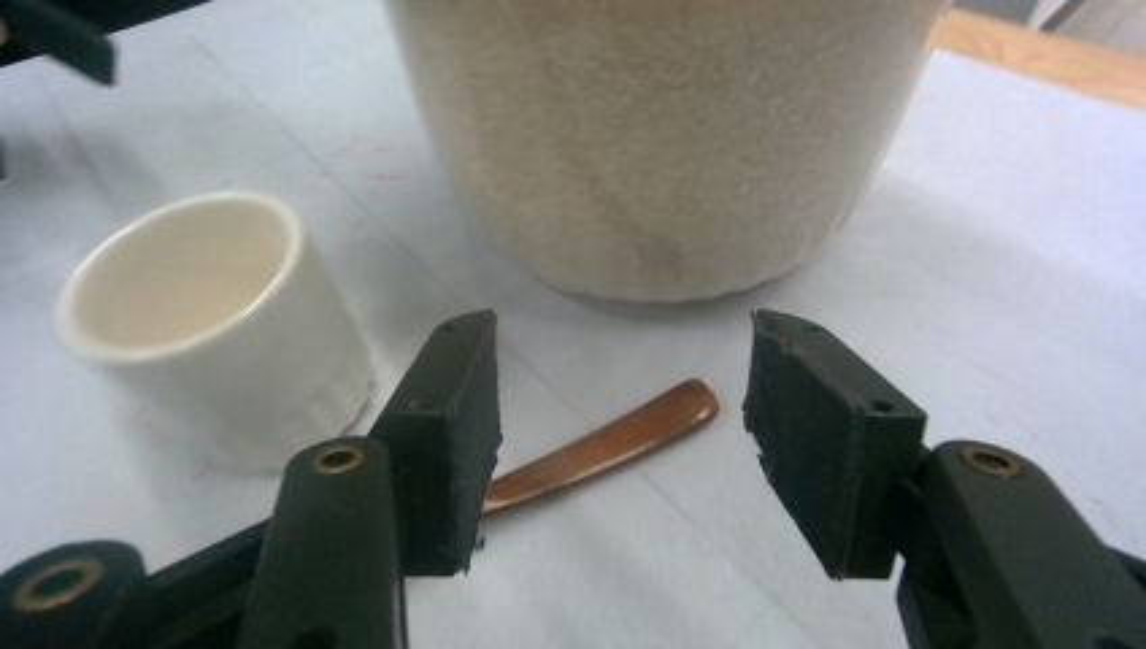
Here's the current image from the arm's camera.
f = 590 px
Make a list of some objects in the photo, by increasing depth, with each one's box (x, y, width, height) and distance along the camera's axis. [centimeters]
- large beige ceramic pot: [387, 0, 559, 303], 15.1 cm
- brown wooden utensil: [484, 379, 235, 137], 18.9 cm
- small white ceramic cup: [57, 192, 313, 279], 19.7 cm

